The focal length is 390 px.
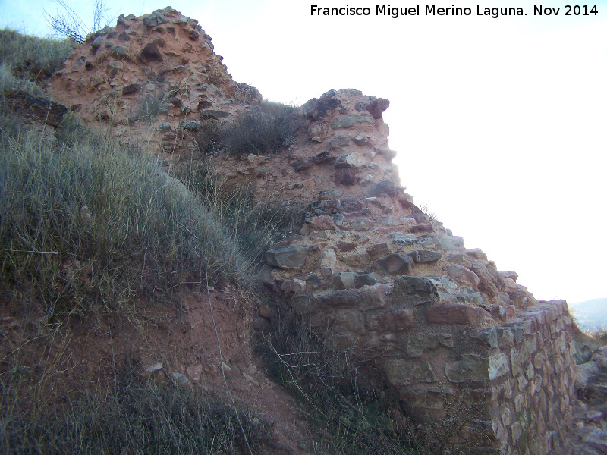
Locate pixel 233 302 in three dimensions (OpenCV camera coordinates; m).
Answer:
(-0.49, 0.52, 2.72)

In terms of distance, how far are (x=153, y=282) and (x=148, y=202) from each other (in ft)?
2.15

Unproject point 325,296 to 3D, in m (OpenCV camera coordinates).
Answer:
(0.16, 0.51, 2.88)

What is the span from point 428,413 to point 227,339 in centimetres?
134

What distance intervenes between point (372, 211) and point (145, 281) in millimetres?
2278

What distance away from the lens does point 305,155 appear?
4668 mm

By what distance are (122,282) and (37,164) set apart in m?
0.98

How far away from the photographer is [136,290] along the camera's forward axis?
224 centimetres

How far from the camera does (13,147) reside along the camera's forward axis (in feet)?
8.38

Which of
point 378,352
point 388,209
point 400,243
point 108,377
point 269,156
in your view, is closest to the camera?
point 108,377

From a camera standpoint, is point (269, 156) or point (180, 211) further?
point (269, 156)

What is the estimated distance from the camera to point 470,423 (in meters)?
2.24

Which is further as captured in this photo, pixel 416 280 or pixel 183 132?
pixel 183 132

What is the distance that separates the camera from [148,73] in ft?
19.7

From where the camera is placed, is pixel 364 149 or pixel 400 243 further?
pixel 364 149

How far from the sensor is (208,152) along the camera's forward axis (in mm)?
5043

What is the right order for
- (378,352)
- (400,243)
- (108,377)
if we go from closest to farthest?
1. (108,377)
2. (378,352)
3. (400,243)

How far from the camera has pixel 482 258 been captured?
342 centimetres

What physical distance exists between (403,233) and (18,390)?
2723 mm

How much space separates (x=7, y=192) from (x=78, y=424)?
1.34 meters

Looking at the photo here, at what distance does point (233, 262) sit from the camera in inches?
113

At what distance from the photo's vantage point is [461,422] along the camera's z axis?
226 centimetres

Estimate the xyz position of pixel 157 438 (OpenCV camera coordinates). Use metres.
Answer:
(-0.65, 0.94, 1.75)
